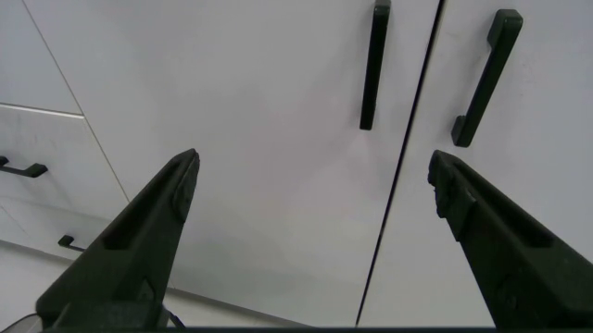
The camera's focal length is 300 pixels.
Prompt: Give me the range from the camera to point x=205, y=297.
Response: ~65.6cm.

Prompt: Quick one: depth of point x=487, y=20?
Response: ~19.8cm.

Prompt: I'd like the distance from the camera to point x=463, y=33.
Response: ~20.7cm.

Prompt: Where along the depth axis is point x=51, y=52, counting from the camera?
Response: ~32.3cm.

